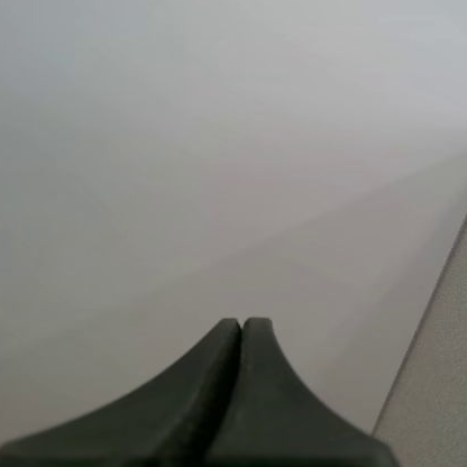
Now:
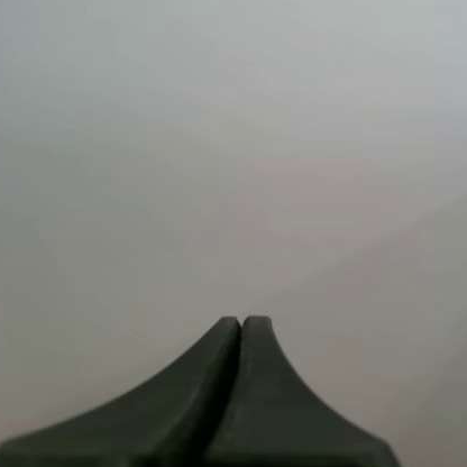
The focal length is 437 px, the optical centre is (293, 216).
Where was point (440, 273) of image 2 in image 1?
[335, 269]
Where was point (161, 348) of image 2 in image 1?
[41, 336]
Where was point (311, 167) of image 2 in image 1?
[214, 158]
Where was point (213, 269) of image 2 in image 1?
[104, 256]
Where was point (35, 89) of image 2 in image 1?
out of view
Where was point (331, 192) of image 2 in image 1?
[233, 184]
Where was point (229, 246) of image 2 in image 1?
[123, 232]
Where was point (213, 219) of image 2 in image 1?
[107, 203]
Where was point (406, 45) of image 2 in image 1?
[316, 46]
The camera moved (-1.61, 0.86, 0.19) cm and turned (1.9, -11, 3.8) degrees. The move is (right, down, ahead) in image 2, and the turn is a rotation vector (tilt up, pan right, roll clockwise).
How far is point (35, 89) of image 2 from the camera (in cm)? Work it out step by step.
In image 1: out of view, so can't triangulate
Depth ≈ 40.0 cm
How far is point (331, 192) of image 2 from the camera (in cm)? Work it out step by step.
In image 1: (233, 184)
Lens distortion: small
Without the rotation = (233, 184) rotated by (-1.9, 11, -3.8) degrees = (316, 200)
Parallax in x = 316 − 331 = -15 px
Pixels from centre = 316 − 293 = 23 px
Depth = (focal length × move right − pixels from centre × move ahead) ÷ parallax = (437 × (-1.61) − 23 × 0.19) ÷ (-15) = (-703.57 − 4.37) ÷ (-15) = -707.94 ÷ (-15) = 47.2 cm
